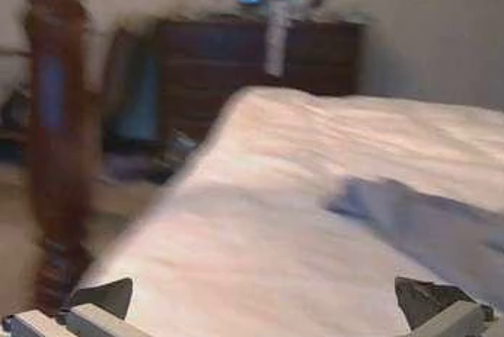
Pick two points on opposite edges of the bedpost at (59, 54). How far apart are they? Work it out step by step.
Actual size: about 6.2 cm
Edges: (31, 56), (82, 54)
Apparent size = sqrt((82 - 31)^2 + (56 - 54)^2) = 51 px
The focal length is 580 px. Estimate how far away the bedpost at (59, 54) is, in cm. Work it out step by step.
Depth = focal length * actual size / apparent size = 580 * 6.2 / 51 = 70.5 cm
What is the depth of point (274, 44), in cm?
314.3
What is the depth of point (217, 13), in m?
3.24
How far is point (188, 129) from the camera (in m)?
3.34
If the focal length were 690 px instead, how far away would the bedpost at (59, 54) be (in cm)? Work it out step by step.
Depth = focal length * actual size / apparent size = 690 * 6.2 / 51 = 83.9 cm
